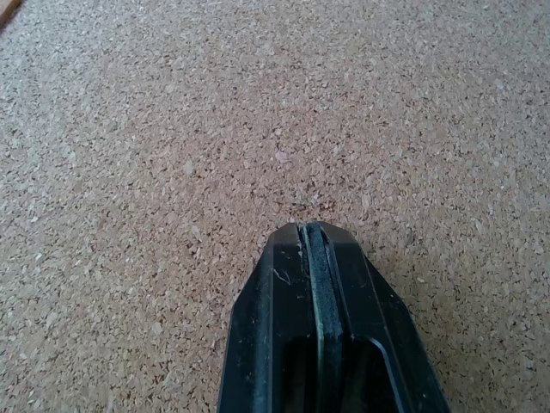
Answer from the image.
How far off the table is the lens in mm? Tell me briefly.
The camera is at 102 mm.
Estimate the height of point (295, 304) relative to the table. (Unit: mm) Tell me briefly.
Its height is 37 mm.
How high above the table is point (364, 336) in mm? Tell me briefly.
It's 40 mm up.
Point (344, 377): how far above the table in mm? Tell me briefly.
It's 33 mm up.
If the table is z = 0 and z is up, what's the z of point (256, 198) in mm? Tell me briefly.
It's 0 mm up.
